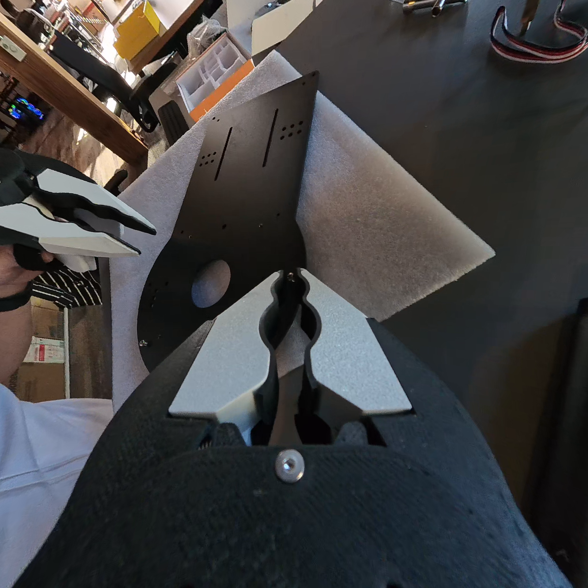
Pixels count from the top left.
the spot at (500, 158) depth (from camera):
0.14 meters
point-to-point distance the spot at (72, 392)–the spot at (173, 267):
2.64 meters
camera depth of the spot at (72, 392):
2.03 meters
the spot at (529, 145) range from camera:
0.13 meters
